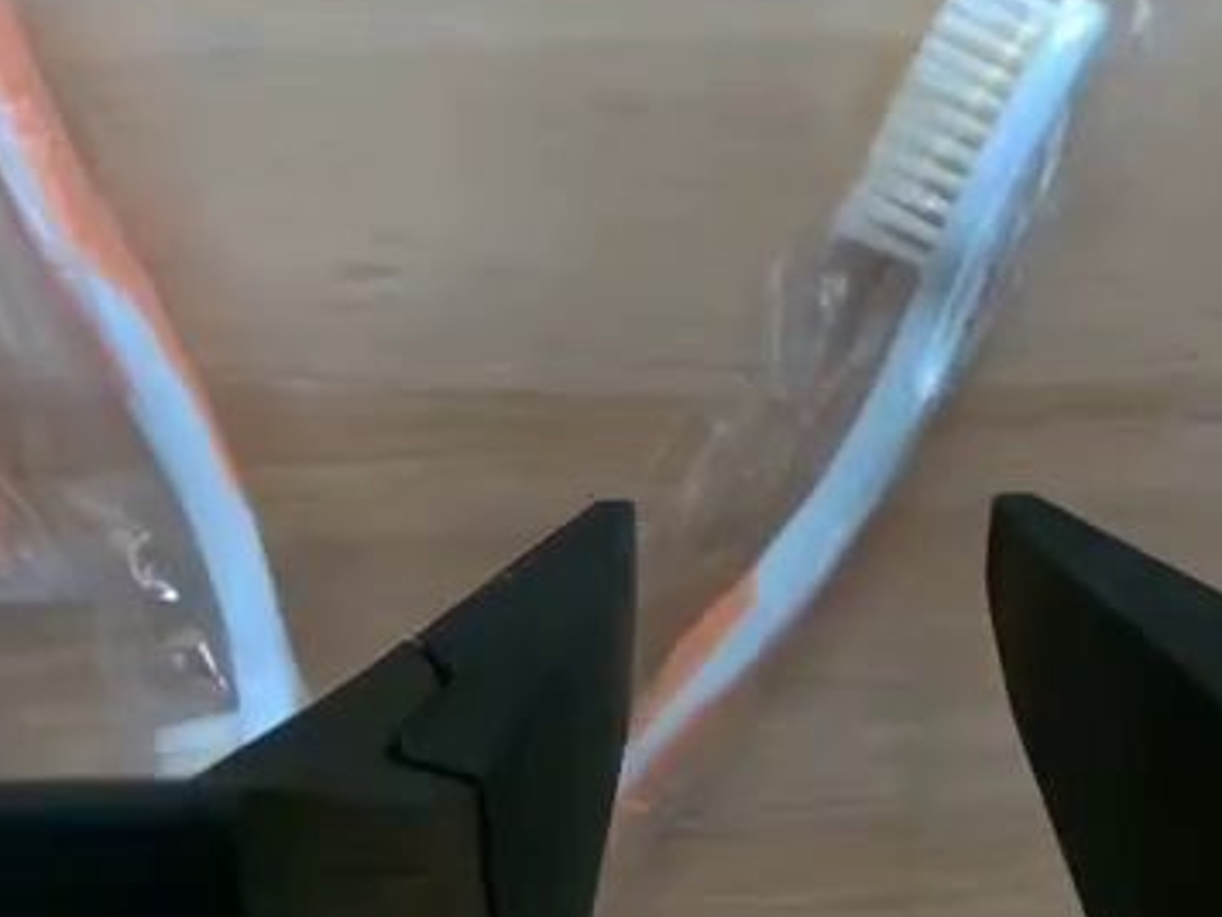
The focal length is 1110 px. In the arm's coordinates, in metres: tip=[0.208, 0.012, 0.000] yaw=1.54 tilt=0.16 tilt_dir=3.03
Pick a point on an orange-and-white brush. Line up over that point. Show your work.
Orange-and-white brush: pixel (890, 382)
Going straight down, the gripper lands at: (814, 486)
Error right in the image ~ 0.008 m
Error up in the image ~ 0.011 m
Image right, in the arm's axes = (cos(yaw), sin(yaw)) = (cos(1.54), sin(1.54)) = (0.031, 1.000)
Image up, in the arm's axes = (-sin(yaw), cos(yaw)) = (-1.000, 0.031)
Move = error right * image right + error up * image up = 0.008 * (0.031, 1.000) + 0.011 * (-1.000, 0.031) = (-0.011, 0.008) m
Goal = tip + move = (0.208, 0.012) + (-0.011, 0.008) = (0.197, 0.020) m
Distance to move = sqrt((-0.011)**2 + 0.008**2) = 0.014 m
Lined up to begin with (within 0.02 m)? 0.014 < 0.02, so yes
